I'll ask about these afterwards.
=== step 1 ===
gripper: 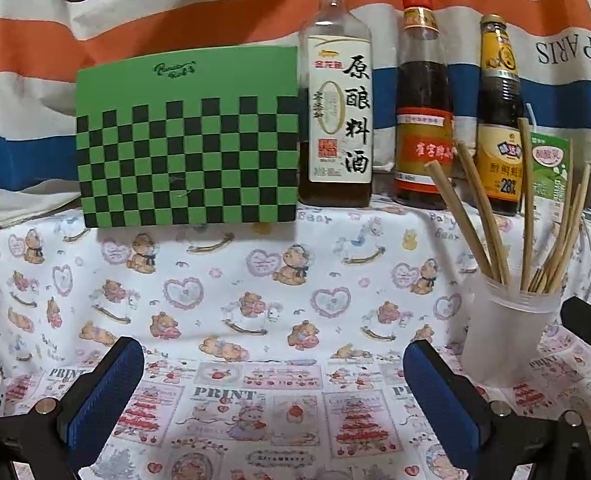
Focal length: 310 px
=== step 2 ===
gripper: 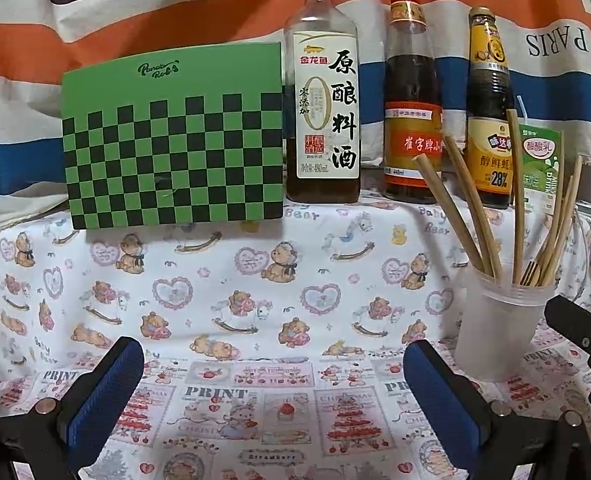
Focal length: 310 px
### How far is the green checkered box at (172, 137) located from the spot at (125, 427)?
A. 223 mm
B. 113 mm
A

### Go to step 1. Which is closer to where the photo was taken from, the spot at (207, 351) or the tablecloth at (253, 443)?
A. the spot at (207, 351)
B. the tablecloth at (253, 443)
B

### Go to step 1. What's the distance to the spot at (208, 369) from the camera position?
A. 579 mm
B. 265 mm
B

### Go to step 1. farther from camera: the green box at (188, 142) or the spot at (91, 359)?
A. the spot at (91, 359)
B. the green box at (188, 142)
A

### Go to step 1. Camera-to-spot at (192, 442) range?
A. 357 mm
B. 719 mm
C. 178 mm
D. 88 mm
C

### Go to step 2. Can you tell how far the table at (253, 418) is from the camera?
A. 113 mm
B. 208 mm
B

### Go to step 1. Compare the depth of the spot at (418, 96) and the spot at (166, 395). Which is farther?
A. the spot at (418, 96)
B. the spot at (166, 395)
A

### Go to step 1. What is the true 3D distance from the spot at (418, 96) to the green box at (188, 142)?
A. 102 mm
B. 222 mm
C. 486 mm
B

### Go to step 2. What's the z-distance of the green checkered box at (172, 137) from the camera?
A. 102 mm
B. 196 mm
B

